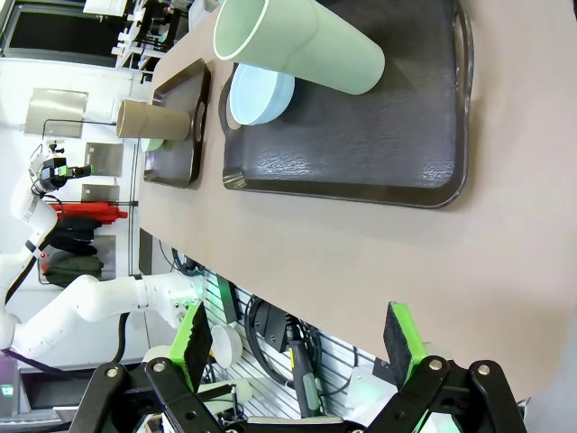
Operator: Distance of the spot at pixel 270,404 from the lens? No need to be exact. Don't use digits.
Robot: Twenty-eight inches
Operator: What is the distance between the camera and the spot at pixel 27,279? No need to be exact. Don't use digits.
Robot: One hundred twenty inches
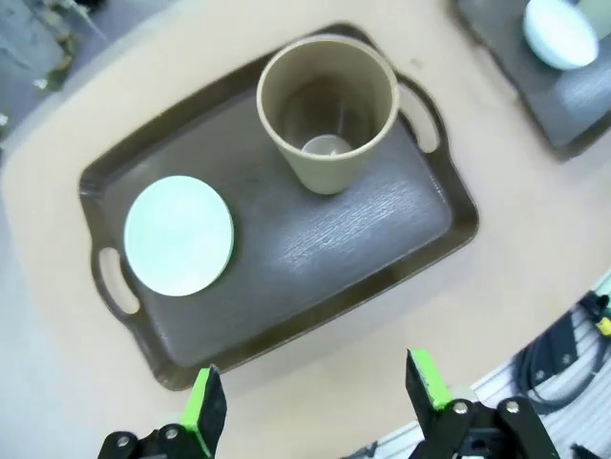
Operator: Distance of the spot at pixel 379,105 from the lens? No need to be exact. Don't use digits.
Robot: Nine inches
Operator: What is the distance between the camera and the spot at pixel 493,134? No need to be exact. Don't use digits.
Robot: Fifteen inches
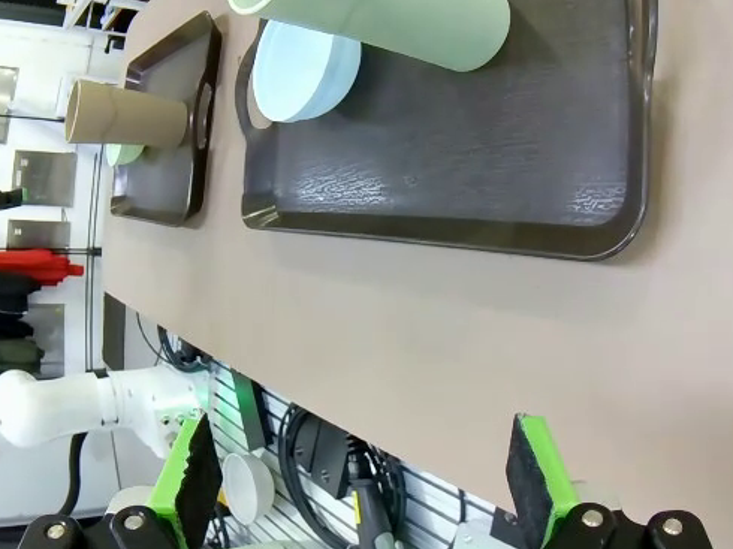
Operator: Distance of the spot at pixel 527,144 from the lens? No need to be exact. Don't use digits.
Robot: Twelve inches
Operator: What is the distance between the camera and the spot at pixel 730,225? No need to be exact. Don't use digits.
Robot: Nine inches
